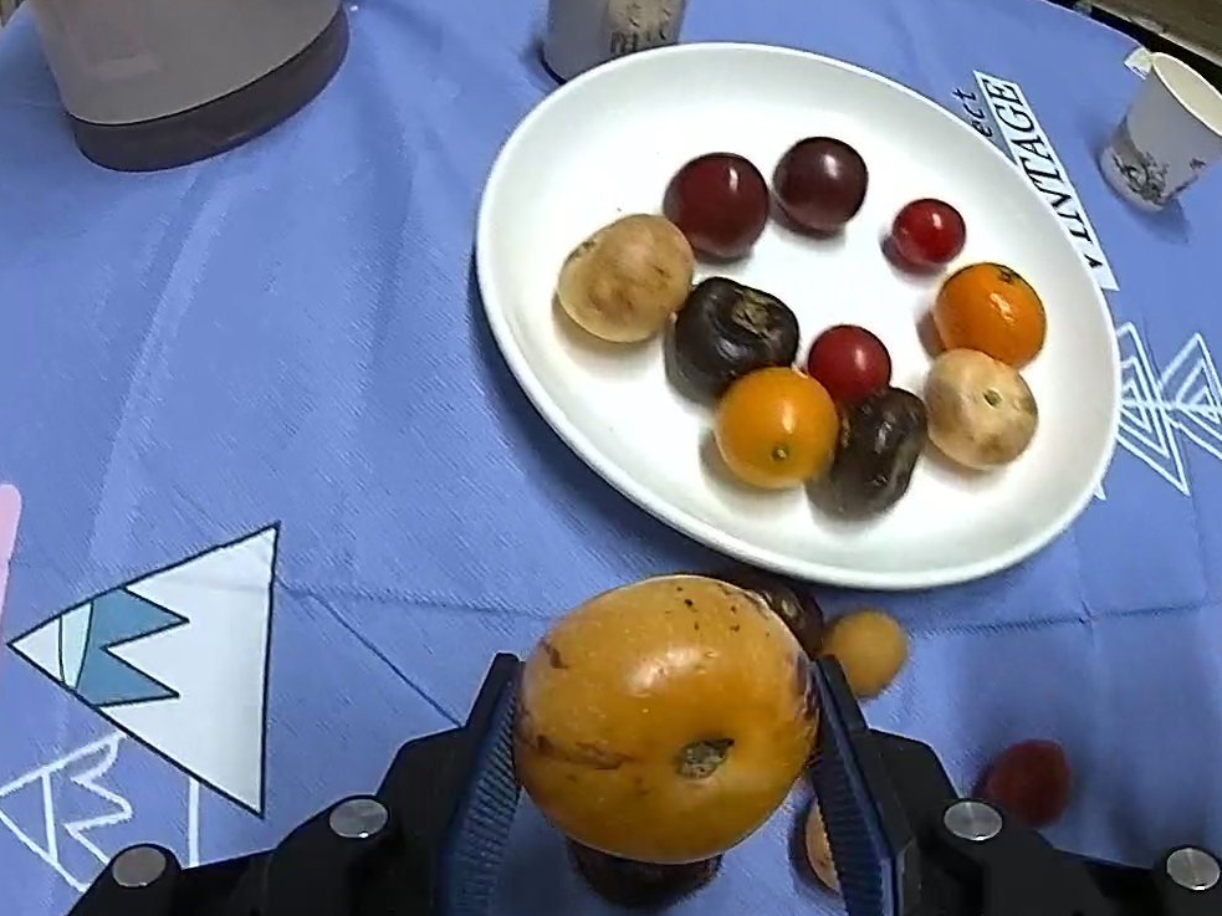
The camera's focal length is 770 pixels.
Which is it for the white oval plate at column 599, row 148 to reach the yellow-orange speckled fruit at column 668, row 725: farther from the camera, or closer to it? Answer: closer
Would the robot find the yellow-orange speckled fruit at column 668, row 725 narrow enough for its fingers, which open to 30 mm? Answer: no
To reach the yellow-orange speckled fruit at column 668, row 725 in this image, which way should the cloth at column 192, row 461 go vertically? Answer: down
